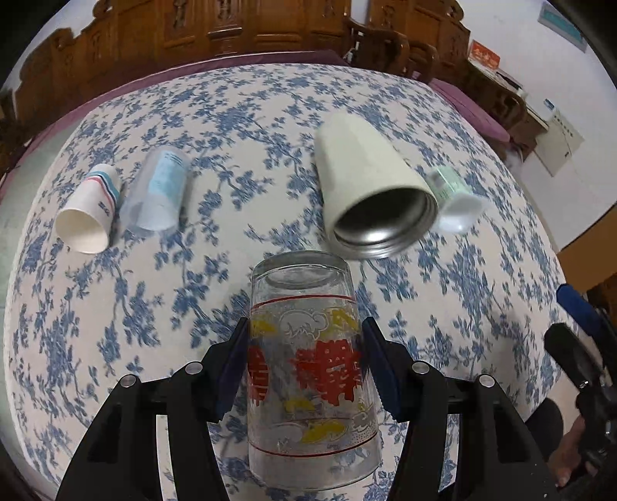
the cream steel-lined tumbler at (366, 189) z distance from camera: 14 centimeters
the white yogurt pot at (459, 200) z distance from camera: 20 centimeters
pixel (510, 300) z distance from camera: 22 centimeters
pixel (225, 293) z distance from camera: 19 centimeters
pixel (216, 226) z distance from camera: 21 centimeters
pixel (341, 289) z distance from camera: 10 centimeters
